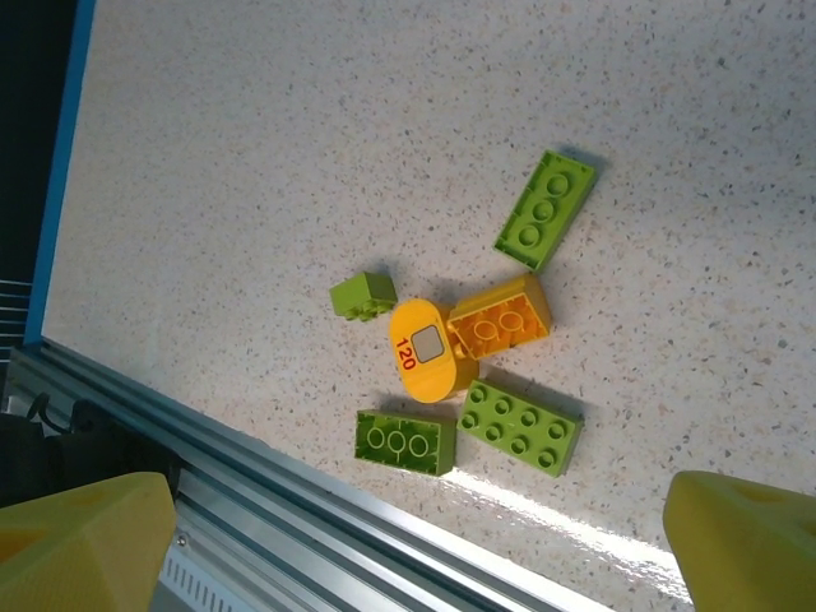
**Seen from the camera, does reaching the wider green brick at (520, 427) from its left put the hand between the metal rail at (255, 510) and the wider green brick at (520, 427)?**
yes

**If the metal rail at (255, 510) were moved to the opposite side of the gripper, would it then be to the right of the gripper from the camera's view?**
yes

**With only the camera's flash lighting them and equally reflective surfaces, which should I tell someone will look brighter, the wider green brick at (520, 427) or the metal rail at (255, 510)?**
the wider green brick

